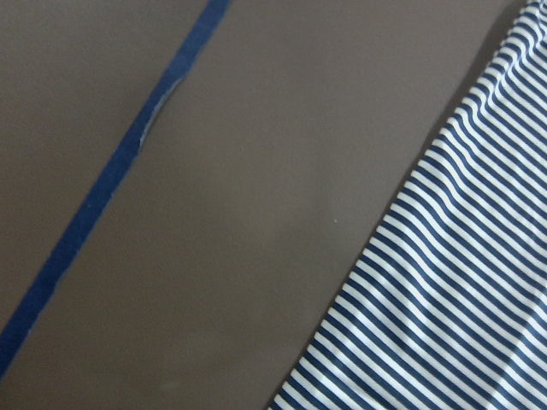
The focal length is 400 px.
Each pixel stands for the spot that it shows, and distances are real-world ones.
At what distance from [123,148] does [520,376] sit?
21.5cm

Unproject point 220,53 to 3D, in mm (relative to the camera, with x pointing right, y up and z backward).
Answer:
(-25, 74, -190)

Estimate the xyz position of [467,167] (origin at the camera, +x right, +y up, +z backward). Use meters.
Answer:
(0.097, 0.020, -0.200)

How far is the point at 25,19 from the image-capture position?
18.4 cm

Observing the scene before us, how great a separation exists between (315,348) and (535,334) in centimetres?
10.9

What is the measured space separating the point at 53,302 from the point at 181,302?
5.4 cm

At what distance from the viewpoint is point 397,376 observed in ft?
0.596

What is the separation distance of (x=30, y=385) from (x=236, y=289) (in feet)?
0.306

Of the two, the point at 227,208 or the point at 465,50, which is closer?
the point at 227,208

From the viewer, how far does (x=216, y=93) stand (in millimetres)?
187

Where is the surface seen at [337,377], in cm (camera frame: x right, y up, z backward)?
(2.8, -7.6, -17.7)

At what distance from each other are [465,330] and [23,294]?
199mm

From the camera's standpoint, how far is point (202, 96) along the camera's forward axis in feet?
0.611

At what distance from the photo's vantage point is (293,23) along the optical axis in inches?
7.74

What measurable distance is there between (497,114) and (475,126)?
0.015 m

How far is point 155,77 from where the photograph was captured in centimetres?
18.5

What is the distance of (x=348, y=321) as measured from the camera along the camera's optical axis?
0.180m

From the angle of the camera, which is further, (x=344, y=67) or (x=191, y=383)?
(x=344, y=67)

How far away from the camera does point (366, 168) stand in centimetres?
19.0

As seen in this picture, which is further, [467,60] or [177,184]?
[467,60]

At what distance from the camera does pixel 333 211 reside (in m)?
0.185
